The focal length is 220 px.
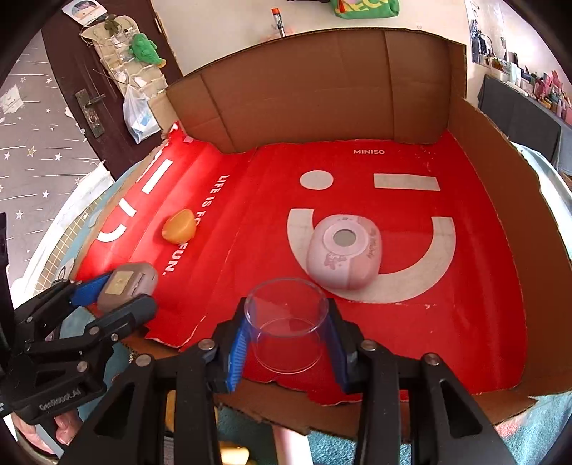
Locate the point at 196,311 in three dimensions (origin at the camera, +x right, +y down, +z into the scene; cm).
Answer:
(-6.7, 4.6, 14.8)

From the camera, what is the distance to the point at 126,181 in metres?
0.20

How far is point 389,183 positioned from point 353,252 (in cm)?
10.6

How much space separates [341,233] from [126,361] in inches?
8.22

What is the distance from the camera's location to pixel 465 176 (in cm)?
14.2

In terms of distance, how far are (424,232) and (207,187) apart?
23.6 centimetres

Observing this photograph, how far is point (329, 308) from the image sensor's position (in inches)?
4.16

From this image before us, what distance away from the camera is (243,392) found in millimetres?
87

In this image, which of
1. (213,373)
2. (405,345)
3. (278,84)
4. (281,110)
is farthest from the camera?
(281,110)

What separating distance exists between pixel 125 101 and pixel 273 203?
42.35 inches

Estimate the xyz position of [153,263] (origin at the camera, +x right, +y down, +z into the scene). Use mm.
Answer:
(-137, 15, 194)

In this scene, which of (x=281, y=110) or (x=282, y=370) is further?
(x=281, y=110)

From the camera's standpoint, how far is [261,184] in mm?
219

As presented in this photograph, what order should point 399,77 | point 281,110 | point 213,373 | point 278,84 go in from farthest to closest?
point 281,110
point 278,84
point 399,77
point 213,373

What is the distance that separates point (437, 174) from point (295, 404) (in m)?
0.22

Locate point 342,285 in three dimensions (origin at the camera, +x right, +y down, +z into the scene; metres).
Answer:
(0.031, 0.021, 0.120)

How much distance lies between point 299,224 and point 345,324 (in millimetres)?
99

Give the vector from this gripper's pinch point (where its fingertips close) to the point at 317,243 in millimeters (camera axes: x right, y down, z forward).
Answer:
(17, -40, 3)

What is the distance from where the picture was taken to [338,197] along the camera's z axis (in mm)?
183

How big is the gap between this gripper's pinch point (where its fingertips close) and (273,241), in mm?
59

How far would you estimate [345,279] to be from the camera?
0.386 ft

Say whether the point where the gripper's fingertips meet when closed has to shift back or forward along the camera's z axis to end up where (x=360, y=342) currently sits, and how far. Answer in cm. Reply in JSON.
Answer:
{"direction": "back", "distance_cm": 5.1}

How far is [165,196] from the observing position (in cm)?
22.8

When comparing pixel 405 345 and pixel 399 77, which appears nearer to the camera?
pixel 405 345

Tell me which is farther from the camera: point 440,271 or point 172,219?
point 172,219

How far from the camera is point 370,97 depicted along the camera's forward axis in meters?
0.18

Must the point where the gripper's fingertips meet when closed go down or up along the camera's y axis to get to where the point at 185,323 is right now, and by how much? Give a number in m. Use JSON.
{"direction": "down", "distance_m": 0.019}
